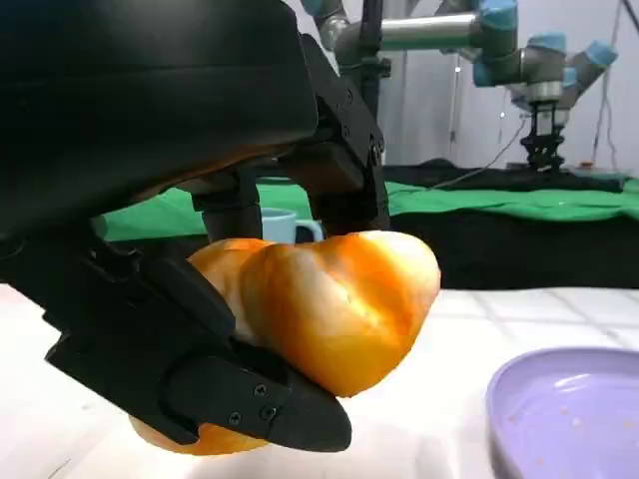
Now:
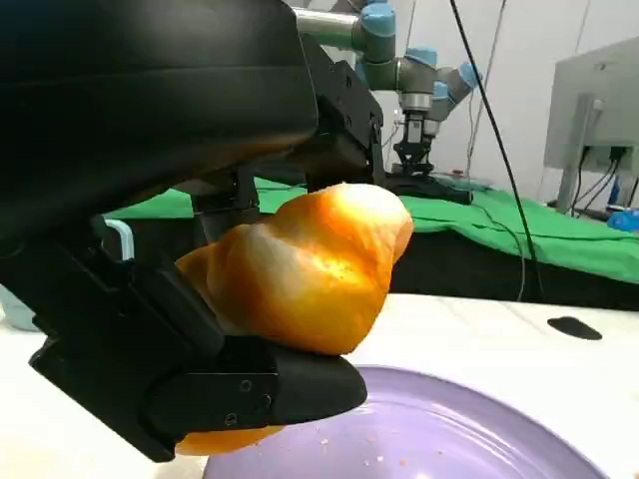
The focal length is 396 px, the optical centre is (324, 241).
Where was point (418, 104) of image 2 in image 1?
[547, 93]
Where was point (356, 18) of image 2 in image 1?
[473, 16]
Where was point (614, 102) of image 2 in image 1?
out of view
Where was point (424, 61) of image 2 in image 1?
[553, 47]
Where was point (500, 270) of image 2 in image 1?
out of view
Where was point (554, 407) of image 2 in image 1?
out of view
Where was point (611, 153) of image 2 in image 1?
out of view
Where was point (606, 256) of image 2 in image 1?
out of view
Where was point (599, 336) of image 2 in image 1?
out of view
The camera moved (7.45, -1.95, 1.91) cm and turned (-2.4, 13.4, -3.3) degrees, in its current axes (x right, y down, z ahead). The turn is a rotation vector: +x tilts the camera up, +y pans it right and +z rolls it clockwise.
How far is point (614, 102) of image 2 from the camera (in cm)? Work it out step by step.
Match in image 1: out of view, so can't triangulate
Depth by eye ≈ 91.6 cm
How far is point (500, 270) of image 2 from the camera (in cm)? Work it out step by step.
Match in image 1: out of view, so can't triangulate
Depth by eye ≈ 52.9 cm
